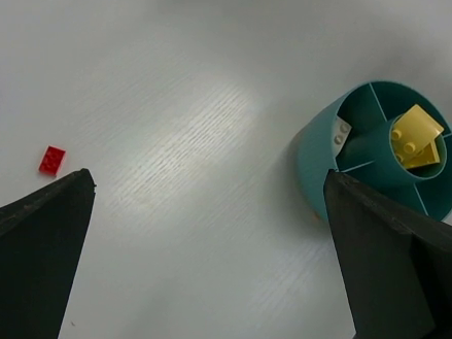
Is the yellow lego seen at (417, 130) beyond where the jaws end up after a 8 centimetres advance along their pointing direction? Answer: Yes
Quick one: fingertip distance to the red lego seen at (53, 157)? A rough figure will do. Use a full sentence. Answer: The separation between the fingertips and the red lego seen at (53, 157) measures 26 centimetres.
how much to nudge the hand left or right for the yellow lego seen at (417, 130)
A rough figure will do. Use a full sentence. Answer: The TCP must translate sideways to align with the yellow lego seen at (417, 130), by 17 centimetres to the right.
